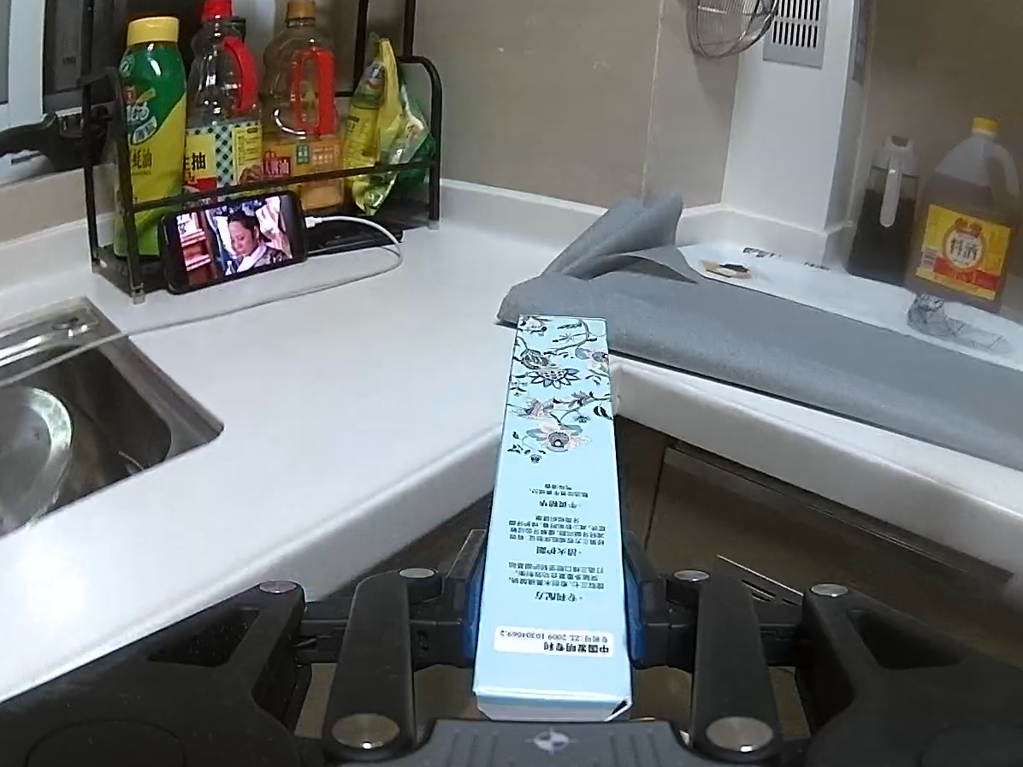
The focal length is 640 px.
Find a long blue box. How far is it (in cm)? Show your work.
Position in the image: (558, 488)
Edges: (489, 519), (620, 519)
Size in the image = 620 - 489 = 131 px
Physical size ≈ 2.5 cm
Depth = focal length · physical size / size in the image = 640 · 2.5 / 131 = 12.2 cm
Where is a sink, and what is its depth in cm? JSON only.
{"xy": [20, 437], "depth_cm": 32.7}
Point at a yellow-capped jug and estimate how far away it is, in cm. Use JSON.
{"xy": [969, 223], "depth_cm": 65.6}
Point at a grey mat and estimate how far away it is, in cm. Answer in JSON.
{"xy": [789, 343], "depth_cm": 46.3}
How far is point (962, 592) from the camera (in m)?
0.342
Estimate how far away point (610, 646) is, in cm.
9.9
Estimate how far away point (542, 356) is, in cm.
16.1
